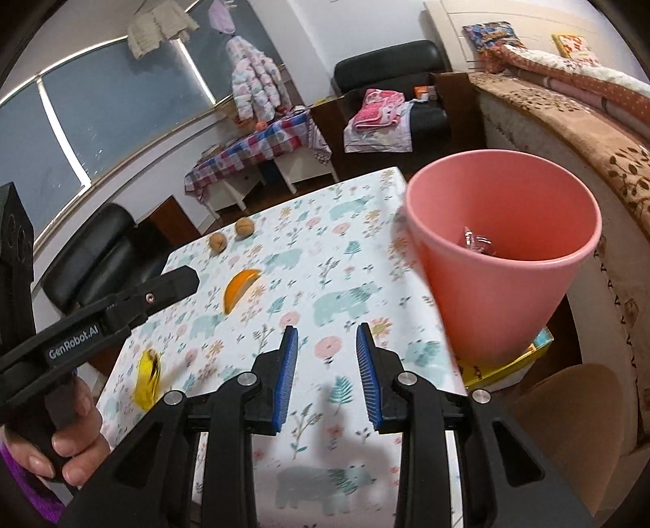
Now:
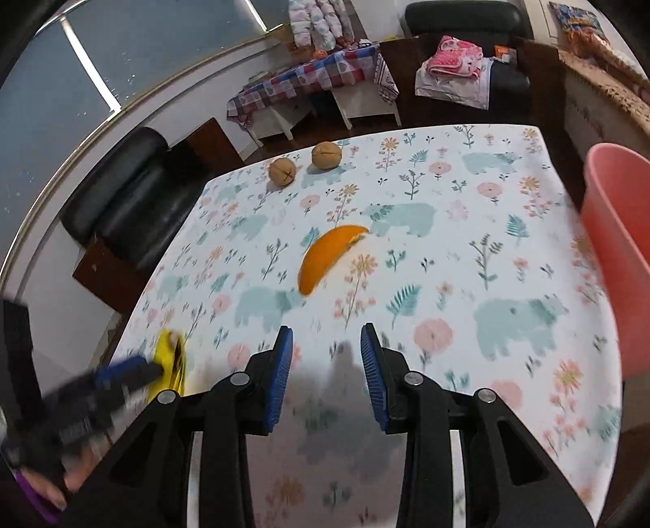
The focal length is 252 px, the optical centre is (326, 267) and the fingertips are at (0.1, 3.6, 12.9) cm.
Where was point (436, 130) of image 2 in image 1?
[316, 194]
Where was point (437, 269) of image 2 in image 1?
[296, 284]
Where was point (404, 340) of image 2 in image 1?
[274, 326]
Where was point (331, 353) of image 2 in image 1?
[238, 341]
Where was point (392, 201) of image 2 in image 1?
[279, 251]
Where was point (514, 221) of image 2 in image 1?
[352, 244]
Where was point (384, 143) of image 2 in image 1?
[282, 211]
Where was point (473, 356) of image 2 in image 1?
[310, 326]
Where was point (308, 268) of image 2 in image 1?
[226, 298]
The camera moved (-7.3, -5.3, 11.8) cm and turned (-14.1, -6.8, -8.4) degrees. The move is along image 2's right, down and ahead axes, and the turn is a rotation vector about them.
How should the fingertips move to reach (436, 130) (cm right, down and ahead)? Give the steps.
Same point in image 1: (316, 194)
Lens distortion: too large to triangulate
Depth ≈ 24.1 cm
Right of the camera ≈ 12.8 cm
Down from the camera ≈ -16.0 cm
Offset = (right, down, depth) - fingertips = (12.8, -16.0, 24.1) - (0.1, 3.6, 12.9) = (12.7, -19.6, 11.2) cm
Between the fingers? no
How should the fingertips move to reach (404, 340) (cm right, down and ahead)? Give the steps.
Same point in image 1: (274, 326)
Lens distortion: too large to triangulate
Depth ≈ 14.1 cm
Right of the camera ≈ 4.7 cm
Down from the camera ≈ 4.4 cm
Offset = (right, down, depth) - fingertips = (4.7, 4.4, 14.1) - (0.1, 3.6, 12.9) = (4.6, 0.8, 1.2) cm
Between the fingers? maybe
